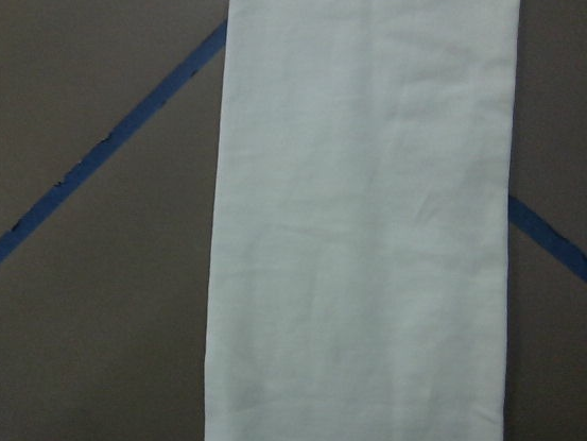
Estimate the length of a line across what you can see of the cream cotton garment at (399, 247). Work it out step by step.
Real span ~ 12.7 cm
Endpoints: (212, 241), (506, 251)
Span in pixels = sqrt((506 - 212)**2 + (251 - 241)**2) = 294 px
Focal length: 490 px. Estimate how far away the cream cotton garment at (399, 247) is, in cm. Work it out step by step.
Distance from the camera = focal length * real span / span in pixels = 490 * 12.7 / 294 = 21.2 cm
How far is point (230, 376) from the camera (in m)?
0.214
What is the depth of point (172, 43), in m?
0.253
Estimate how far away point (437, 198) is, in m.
0.217
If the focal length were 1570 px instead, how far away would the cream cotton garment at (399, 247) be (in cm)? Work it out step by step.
Distance from the camera = focal length * real span / span in pixels = 1570 * 12.7 / 294 = 67.8 cm
